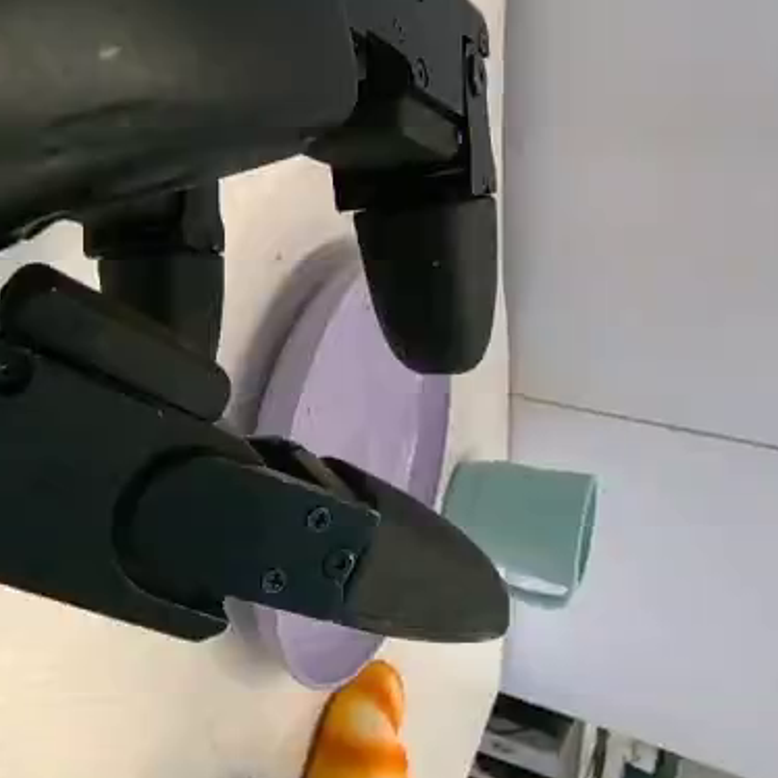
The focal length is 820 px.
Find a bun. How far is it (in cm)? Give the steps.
Location: (362, 751)
Edges: (311, 745), (404, 741)
Size in the image = sqrt((404 - 311)^2 + (745 - 741)^2) = 93 px
Physical size ≈ 4.9 cm
Depth = focal length * physical size / size in the image = 820 * 4.9 / 93 = 43.2 cm
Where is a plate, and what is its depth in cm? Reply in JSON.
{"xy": [387, 429], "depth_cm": 44.5}
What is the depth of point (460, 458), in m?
0.620
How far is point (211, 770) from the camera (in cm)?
31.7
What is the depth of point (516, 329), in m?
0.703
